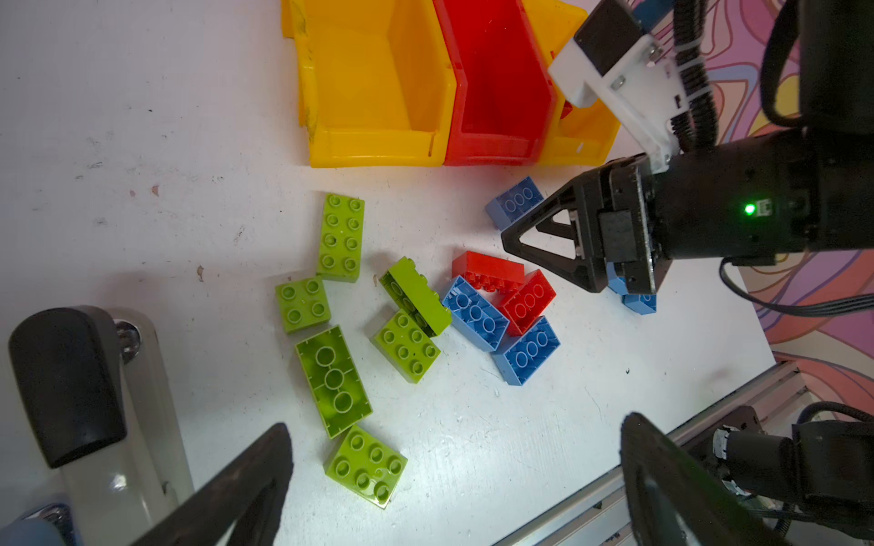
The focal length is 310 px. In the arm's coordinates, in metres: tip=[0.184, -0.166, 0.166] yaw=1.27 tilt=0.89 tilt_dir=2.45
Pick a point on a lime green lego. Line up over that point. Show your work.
Lime green lego: at (365, 465)
Spot straight below the gripper: (351, 410)
Offset right in the picture ~ 0.012 m
Offset up in the picture ~ -0.033 m
Picture right, in the arm's axes = (cos(yaw), sin(yaw)) = (cos(1.27), sin(1.27)) = (0.296, 0.955)
Picture up, in the arm's axes = (-sin(yaw), cos(yaw)) = (-0.955, 0.296)
Move = offset right * picture right + offset up * picture up = 0.012 * (0.296, 0.955) + (-0.033) * (-0.955, 0.296) = (0.035, 0.002) m
Goal = tip + move = (0.184, -0.166) + (0.035, 0.002) = (0.219, -0.164) m
Length of the move = sqrt(0.035**2 + 0.002**2) = 0.035 m
Lined up before moving (within 0.02 m)? 0.035 >= 0.02, so no
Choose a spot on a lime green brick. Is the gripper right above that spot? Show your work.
Lime green brick: at (338, 266)
Spot straight below the gripper: (351, 410)
Offset right in the picture ~ -0.019 m
Offset up in the picture ~ 0.097 m
Picture right, in the arm's axes = (cos(yaw), sin(yaw)) = (cos(1.27), sin(1.27)) = (0.296, 0.955)
Picture up, in the arm's axes = (-sin(yaw), cos(yaw)) = (-0.955, 0.296)
Move = offset right * picture right + offset up * picture up = -0.019 * (0.296, 0.955) + 0.097 * (-0.955, 0.296) = (-0.098, 0.011) m
Goal = tip + move = (0.184, -0.166) + (-0.098, 0.011) = (0.086, -0.155) m
Length of the move = sqrt((-0.098)**2 + 0.011**2) = 0.099 m
Lined up (within 0.02 m)? 0.099 >= 0.02, so no
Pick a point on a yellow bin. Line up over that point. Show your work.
Yellow bin: at (374, 69)
Spot straight below the gripper: (351, 410)
Offset right in the picture ~ 0.000 m
Offset up in the picture ~ 0.308 m
Picture right, in the arm's axes = (cos(yaw), sin(yaw)) = (cos(1.27), sin(1.27)) = (0.296, 0.955)
Picture up, in the arm's axes = (-sin(yaw), cos(yaw)) = (-0.955, 0.296)
Move = offset right * picture right + offset up * picture up = 0.000 * (0.296, 0.955) + 0.308 * (-0.955, 0.296) = (-0.294, 0.091) m
Goal = tip + move = (0.184, -0.166) + (-0.294, 0.091) = (-0.110, -0.075) m
Length of the move = sqrt((-0.294)**2 + 0.091**2) = 0.308 m
Lined up before moving (within 0.02 m)? 0.308 >= 0.02, so no
